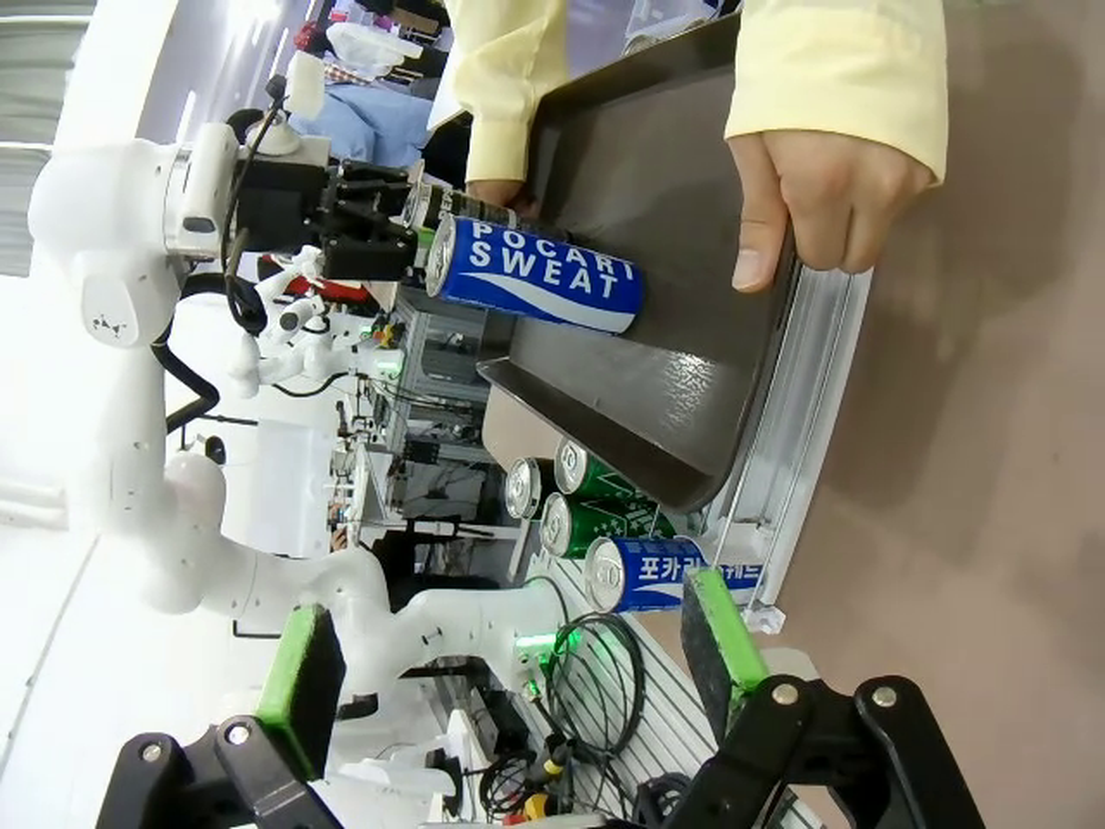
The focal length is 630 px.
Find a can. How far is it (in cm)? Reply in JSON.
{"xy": [515, 272], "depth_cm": 37.7}
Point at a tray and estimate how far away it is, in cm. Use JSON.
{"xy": [631, 164], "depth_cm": 44.7}
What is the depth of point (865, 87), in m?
0.20
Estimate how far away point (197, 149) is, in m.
0.33
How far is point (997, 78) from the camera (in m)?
0.30
